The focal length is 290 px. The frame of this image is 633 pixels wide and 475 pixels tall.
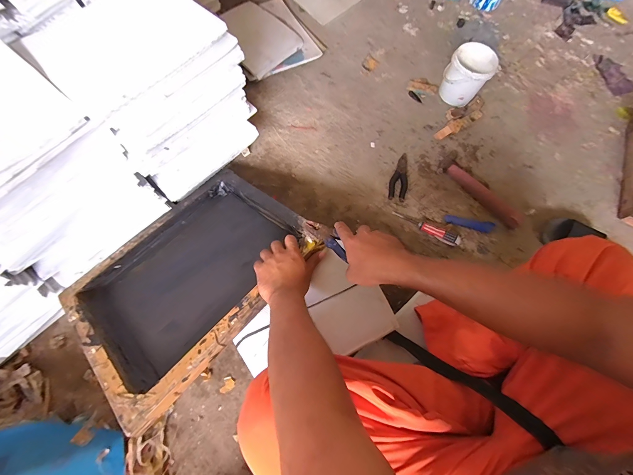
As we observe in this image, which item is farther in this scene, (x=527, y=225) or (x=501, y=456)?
(x=527, y=225)

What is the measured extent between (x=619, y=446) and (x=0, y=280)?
37.56 inches

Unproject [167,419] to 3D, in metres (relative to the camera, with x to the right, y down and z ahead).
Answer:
(-0.298, 0.363, 0.578)

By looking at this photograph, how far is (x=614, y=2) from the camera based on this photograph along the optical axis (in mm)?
971

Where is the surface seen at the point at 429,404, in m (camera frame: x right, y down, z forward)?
(0.174, 0.256, 0.445)

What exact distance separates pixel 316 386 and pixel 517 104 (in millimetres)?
1015

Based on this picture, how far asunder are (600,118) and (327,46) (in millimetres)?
852

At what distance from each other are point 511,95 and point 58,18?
3.623 ft

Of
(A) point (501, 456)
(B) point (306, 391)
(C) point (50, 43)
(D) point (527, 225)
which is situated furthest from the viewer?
(D) point (527, 225)

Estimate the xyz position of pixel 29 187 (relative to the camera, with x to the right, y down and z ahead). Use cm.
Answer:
(-44.3, -7.7, 44.6)

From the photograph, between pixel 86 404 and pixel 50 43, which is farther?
pixel 86 404

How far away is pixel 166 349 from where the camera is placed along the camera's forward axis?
531mm

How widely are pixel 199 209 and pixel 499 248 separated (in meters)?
0.756

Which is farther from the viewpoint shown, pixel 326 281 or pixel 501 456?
pixel 326 281

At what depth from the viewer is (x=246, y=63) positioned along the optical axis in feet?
2.633

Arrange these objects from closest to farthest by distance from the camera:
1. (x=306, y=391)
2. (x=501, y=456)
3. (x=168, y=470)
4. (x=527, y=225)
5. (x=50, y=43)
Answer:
(x=306, y=391) < (x=501, y=456) < (x=50, y=43) < (x=168, y=470) < (x=527, y=225)

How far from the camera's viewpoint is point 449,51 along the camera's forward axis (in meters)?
0.931

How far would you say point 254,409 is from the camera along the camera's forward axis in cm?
37.0

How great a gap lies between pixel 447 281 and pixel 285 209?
1.187ft

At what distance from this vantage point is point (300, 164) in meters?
0.794

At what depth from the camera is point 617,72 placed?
0.920m

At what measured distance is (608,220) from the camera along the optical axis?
77.0 cm

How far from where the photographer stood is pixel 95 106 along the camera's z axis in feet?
1.421
